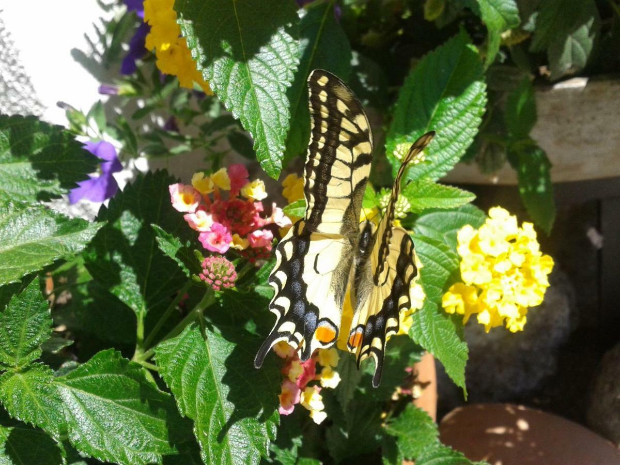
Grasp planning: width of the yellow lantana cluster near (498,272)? 29 mm
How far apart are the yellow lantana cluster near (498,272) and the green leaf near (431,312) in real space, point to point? 19 mm
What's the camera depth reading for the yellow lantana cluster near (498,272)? 229 mm
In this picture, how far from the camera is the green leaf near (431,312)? 233 mm
